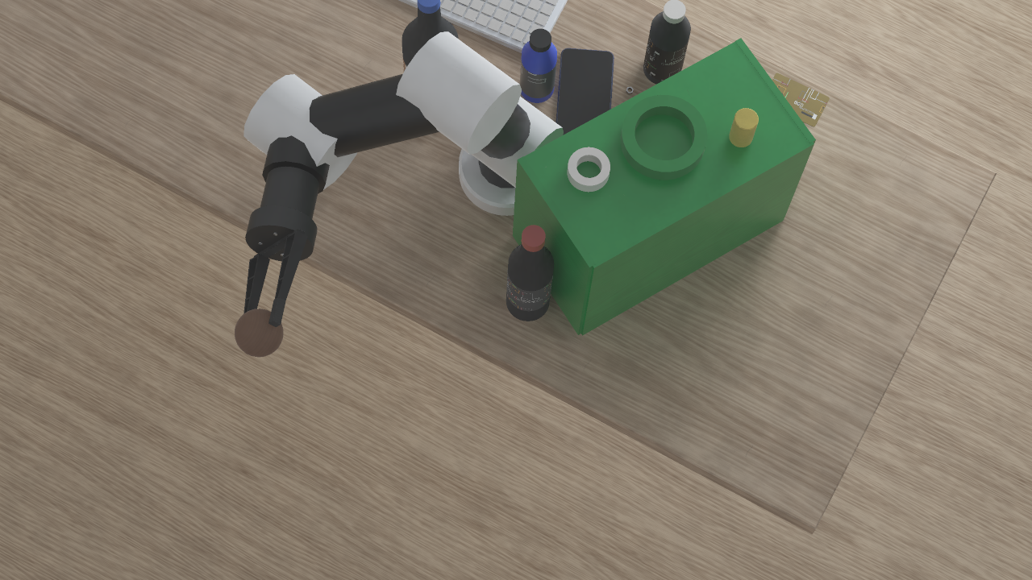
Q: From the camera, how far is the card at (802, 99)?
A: 8.8 ft from the camera.
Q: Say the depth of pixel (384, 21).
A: About 8.9 ft.
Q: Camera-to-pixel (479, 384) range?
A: Its depth is about 10.7 ft.
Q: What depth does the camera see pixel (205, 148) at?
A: Close to 8.6 ft.
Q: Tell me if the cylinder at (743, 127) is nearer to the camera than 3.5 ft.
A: No.
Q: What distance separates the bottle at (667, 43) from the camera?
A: The depth is 8.5 ft.
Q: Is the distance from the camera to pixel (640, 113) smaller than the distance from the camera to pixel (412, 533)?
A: Yes.
